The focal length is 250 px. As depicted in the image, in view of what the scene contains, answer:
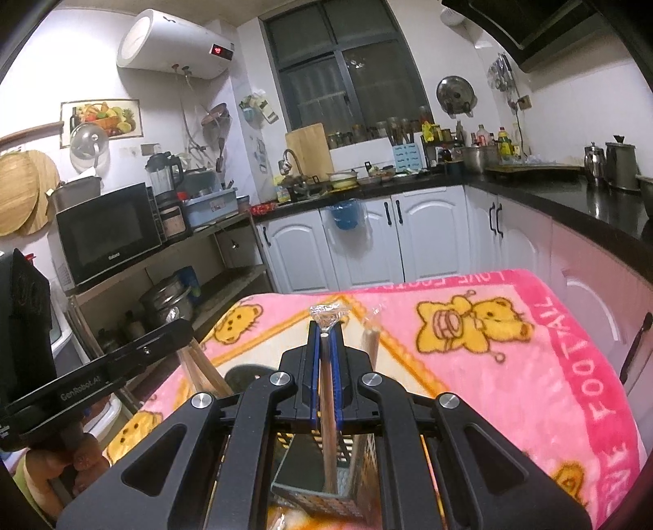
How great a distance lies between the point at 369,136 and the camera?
1.691 meters

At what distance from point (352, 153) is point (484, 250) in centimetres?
118.8

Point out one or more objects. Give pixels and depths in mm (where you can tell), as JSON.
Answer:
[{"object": "pink bear-print blanket", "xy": [510, 367], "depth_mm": 258}, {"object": "dark mesh utensil holder", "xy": [367, 481]}]

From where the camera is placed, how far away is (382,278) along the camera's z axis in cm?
147.2

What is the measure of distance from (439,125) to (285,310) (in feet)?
5.477

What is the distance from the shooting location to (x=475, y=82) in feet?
3.903

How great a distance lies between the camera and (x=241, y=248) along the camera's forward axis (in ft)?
5.301

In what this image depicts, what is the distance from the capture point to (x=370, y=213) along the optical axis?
4.340ft

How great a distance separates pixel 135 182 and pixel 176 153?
398 mm

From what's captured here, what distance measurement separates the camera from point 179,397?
368 mm

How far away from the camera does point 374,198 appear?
1288mm

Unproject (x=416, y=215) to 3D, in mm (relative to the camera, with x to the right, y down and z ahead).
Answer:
(491, -280, 1255)

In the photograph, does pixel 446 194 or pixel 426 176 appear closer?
pixel 446 194

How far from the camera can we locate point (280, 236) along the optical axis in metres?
1.527

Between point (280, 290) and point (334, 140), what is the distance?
1.209 meters

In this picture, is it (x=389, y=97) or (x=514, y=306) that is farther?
(x=389, y=97)

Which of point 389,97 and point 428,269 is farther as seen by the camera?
point 389,97

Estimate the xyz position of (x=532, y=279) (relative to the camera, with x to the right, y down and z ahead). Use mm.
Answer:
(470, 27, 420)
